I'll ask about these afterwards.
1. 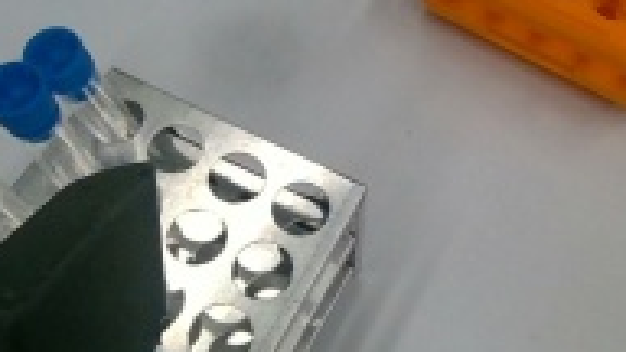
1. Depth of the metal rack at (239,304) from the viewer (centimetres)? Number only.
21.3
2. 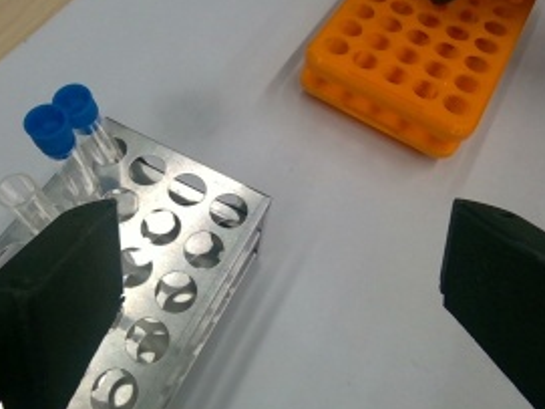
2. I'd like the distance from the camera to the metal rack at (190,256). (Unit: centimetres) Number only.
20.0
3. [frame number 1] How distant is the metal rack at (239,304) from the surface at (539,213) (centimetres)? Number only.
15.3
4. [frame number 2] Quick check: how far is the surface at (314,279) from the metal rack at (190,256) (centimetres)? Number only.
10.4
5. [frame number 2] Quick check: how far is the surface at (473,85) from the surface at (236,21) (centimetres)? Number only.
20.0
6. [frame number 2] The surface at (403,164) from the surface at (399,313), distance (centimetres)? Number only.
11.1
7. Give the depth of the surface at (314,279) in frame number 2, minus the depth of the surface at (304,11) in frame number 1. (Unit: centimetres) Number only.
-7.6
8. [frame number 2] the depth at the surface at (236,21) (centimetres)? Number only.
37.7
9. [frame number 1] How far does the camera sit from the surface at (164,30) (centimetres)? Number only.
35.2
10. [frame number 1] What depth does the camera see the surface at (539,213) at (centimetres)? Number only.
30.4
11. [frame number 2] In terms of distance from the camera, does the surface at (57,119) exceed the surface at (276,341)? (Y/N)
N
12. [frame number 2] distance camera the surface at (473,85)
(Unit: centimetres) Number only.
30.8
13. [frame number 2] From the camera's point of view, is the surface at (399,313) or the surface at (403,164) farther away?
surface at (403,164)
